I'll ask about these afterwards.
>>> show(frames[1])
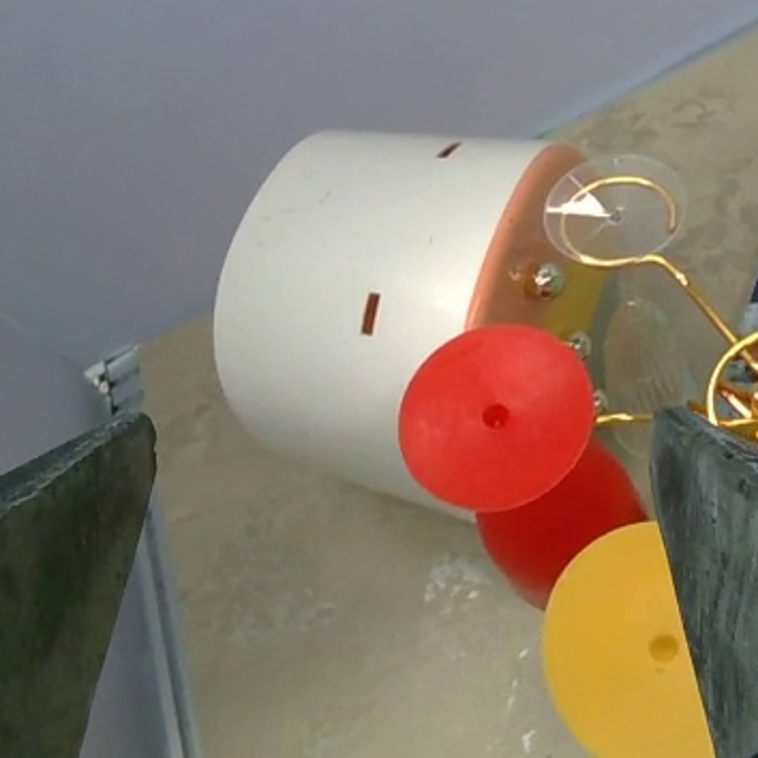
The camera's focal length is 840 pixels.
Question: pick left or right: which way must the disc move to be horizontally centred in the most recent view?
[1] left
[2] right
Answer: [1]

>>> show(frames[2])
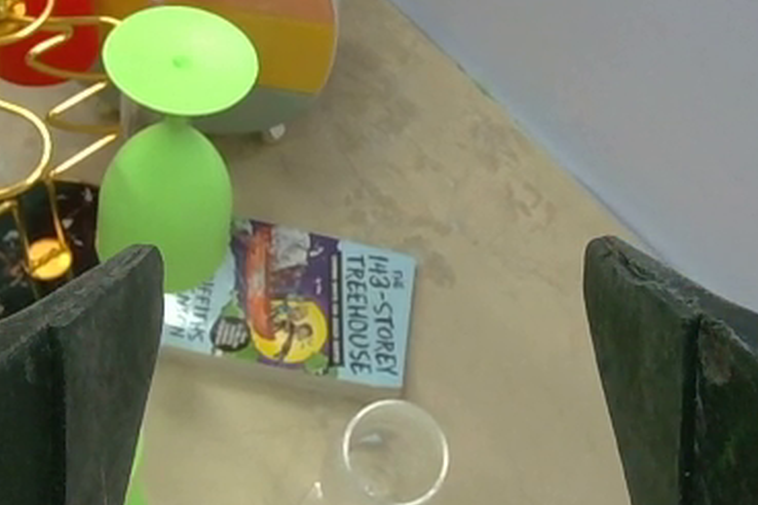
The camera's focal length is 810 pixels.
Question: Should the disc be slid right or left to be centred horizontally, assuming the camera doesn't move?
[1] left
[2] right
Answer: [2]

